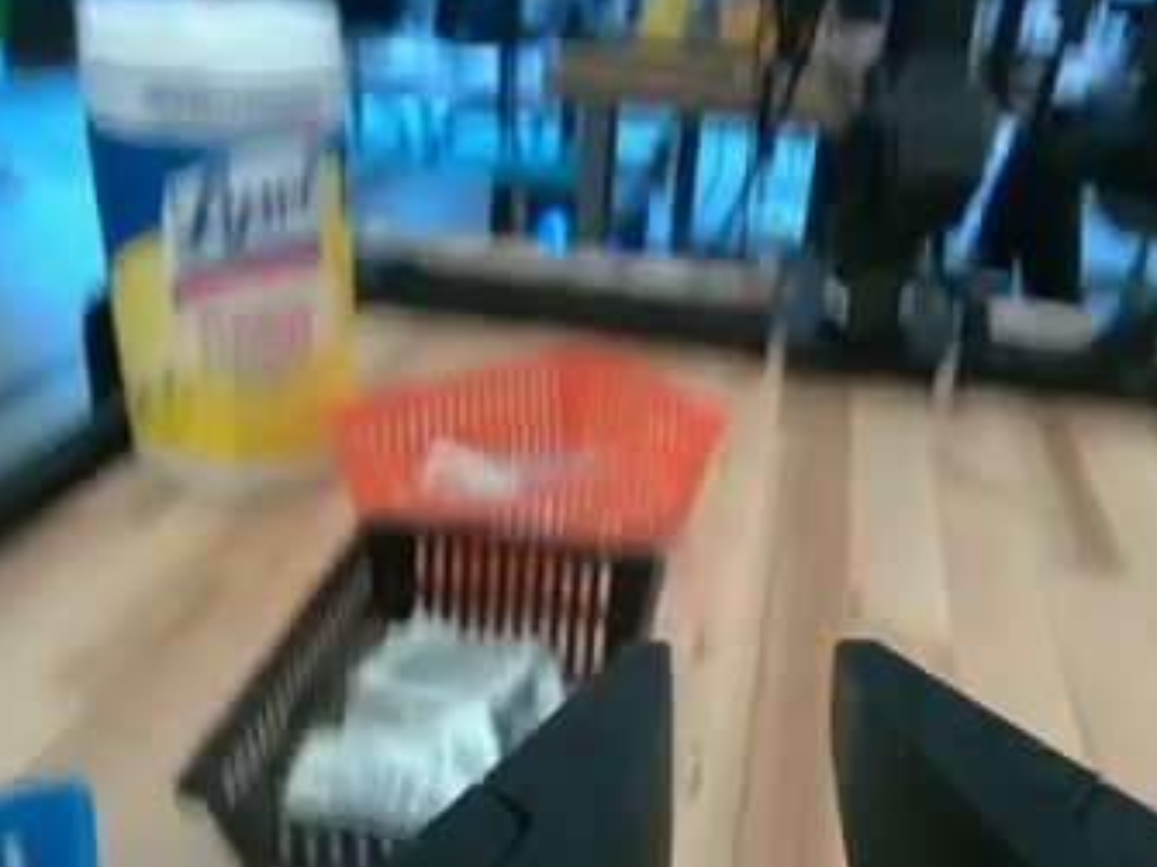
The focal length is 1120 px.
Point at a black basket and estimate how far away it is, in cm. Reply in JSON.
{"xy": [568, 595], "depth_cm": 42.2}
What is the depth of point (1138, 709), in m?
0.442
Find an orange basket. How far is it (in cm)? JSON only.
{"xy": [592, 481], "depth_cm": 47.5}
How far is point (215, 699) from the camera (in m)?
0.407
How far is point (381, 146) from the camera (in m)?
3.784
